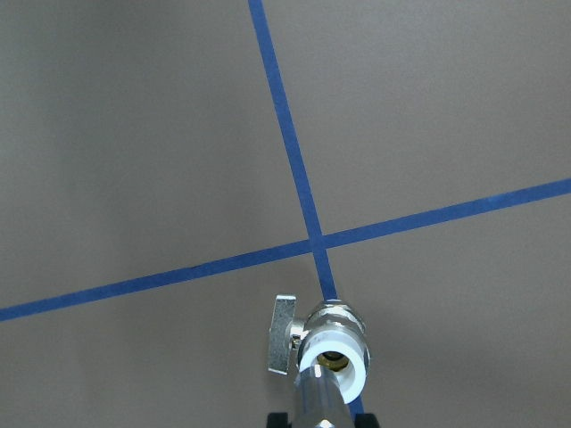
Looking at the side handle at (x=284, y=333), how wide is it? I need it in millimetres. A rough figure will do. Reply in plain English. roughly 15 millimeters
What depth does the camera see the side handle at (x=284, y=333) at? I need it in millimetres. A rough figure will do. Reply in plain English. 258 millimeters.
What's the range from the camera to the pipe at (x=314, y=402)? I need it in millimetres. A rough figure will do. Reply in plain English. Roughly 155 millimeters from the viewpoint.
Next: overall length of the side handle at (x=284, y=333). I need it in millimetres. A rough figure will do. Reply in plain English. It's about 49 millimeters long.
